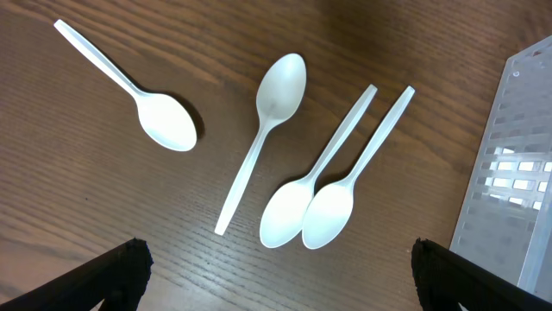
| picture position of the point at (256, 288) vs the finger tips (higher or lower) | lower |
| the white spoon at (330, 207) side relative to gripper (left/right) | right |
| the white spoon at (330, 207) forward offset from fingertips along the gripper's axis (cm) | 12.5 |
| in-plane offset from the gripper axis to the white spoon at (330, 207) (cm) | 4.6 right, 7.2 down |
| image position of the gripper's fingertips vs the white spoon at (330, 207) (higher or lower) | lower |
